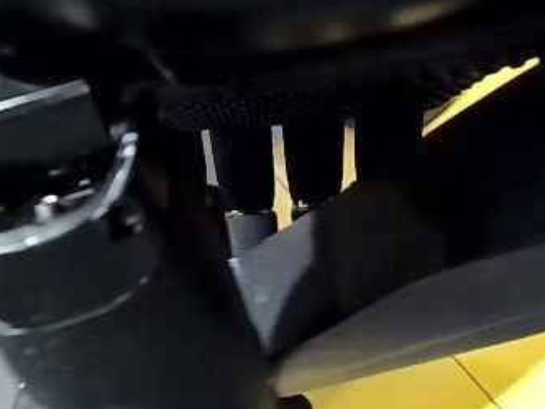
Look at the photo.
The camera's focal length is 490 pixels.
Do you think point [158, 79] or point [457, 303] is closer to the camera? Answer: point [158, 79]
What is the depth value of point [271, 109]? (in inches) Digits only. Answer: 2.8
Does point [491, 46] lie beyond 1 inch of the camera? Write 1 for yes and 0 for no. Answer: 1
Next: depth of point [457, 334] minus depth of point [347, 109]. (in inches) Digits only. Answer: 1.0
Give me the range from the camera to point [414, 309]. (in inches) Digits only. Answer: 3.8
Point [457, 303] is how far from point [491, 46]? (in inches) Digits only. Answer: 2.0
